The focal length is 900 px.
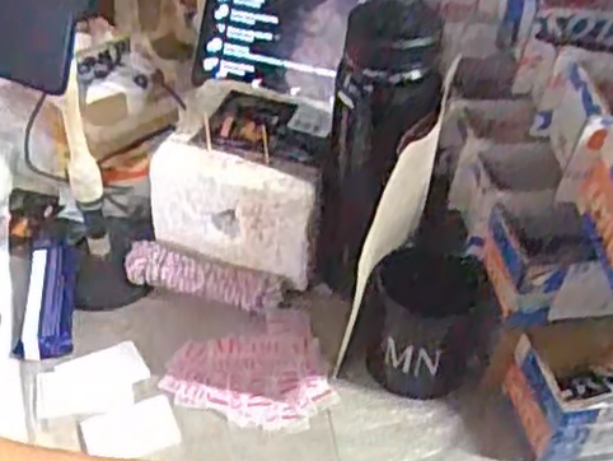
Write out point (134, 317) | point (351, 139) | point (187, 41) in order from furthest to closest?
point (187, 41)
point (134, 317)
point (351, 139)

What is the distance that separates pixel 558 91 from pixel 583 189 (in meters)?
0.082

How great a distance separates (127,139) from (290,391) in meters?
0.364

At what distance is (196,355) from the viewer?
0.757 metres

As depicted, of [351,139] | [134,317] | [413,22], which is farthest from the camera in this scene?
[134,317]

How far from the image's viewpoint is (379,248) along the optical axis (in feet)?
2.145

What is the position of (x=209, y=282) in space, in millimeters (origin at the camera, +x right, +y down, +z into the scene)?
(-85, 45, 783)

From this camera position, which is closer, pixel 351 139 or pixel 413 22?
pixel 413 22

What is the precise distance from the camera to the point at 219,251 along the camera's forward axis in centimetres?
79.7

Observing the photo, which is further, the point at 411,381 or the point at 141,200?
the point at 141,200

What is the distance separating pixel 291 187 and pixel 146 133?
0.282 metres

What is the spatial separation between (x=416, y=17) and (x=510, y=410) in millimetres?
300

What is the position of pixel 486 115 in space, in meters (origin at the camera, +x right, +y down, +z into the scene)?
(0.147, -0.094, 0.749)

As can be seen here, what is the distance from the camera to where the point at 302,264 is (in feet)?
2.541

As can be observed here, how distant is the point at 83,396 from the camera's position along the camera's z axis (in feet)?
2.329

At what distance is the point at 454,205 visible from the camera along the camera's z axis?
759 millimetres

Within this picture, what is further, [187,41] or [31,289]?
[187,41]

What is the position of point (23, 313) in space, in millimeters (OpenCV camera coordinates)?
(-246, 72, 773)

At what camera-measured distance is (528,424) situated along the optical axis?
67.4 centimetres

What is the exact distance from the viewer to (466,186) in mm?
726

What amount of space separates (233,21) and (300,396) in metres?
0.363

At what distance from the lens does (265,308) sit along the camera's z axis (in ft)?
2.534

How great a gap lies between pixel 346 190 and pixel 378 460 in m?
0.211
